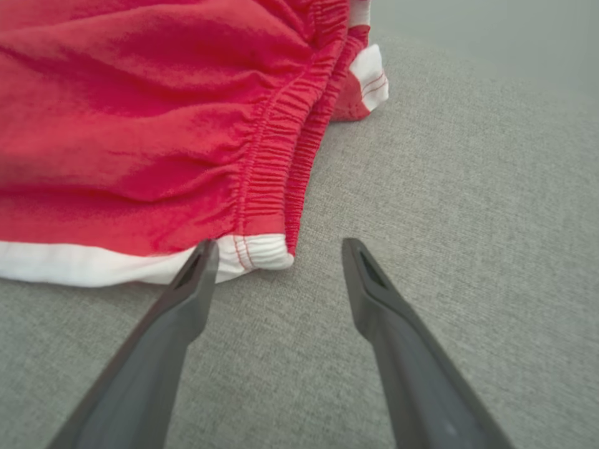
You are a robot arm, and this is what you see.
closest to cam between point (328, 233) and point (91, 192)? point (91, 192)
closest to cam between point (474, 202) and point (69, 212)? point (69, 212)
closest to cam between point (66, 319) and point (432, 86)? point (66, 319)
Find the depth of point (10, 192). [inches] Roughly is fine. 4 inches
